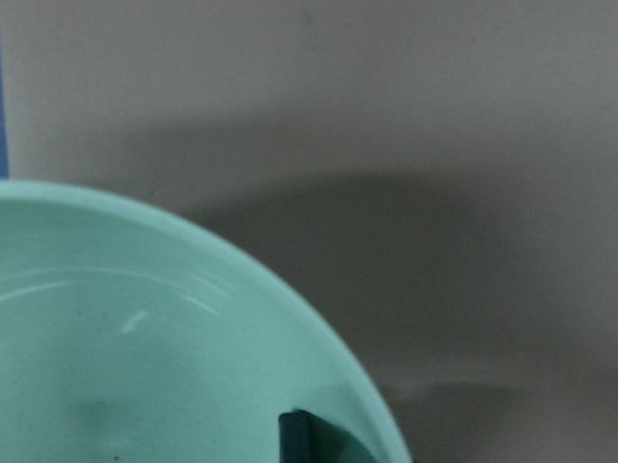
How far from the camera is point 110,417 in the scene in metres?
0.173

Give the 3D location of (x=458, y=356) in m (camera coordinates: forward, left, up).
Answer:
(0.172, -0.045, -0.038)

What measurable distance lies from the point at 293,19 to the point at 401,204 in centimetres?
6.1

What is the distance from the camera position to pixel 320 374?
6.53 inches

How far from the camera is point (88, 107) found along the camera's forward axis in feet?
0.530

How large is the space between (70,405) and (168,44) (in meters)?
0.115

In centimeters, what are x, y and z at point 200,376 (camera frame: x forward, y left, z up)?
(17.1, 3.3, -4.5)

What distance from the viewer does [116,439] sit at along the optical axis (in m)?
0.173

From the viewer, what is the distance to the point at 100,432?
0.173m

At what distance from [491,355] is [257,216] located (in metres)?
0.083

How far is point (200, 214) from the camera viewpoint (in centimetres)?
16.4

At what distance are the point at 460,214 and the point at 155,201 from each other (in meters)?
0.090

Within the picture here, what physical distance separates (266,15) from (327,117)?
0.034 metres

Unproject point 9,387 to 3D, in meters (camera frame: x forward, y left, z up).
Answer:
(0.170, 0.093, -0.049)

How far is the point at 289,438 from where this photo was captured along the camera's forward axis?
0.444 feet

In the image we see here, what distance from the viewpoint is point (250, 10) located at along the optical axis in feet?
0.525

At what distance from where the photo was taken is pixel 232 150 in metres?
0.163
